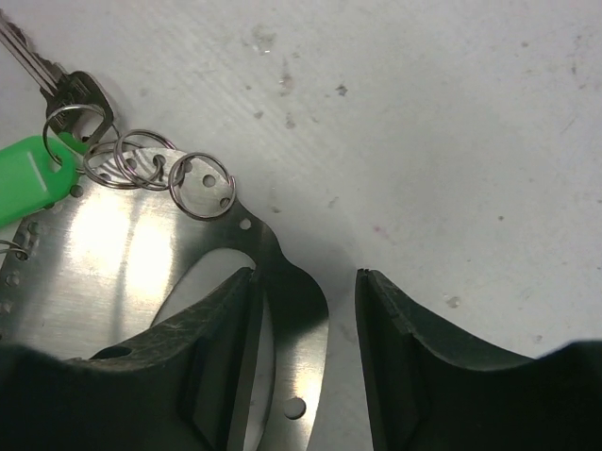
To slide the green-tagged key at x=12, y=183 away from the centre of the photo, which side of it should I push, right or left? Format: JSON
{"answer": "right"}
Taking rightward in the camera view as positive, is the sideways position of the green-tagged key at x=12, y=183 minus that of the gripper positive or negative? Format: JSON
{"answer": "negative"}
Taking the top-left corner as the origin, which would have the maximum y pixel coordinate, the green-tagged key at x=12, y=183 or the silver key at x=65, y=89? Format: JSON
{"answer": "the green-tagged key"}
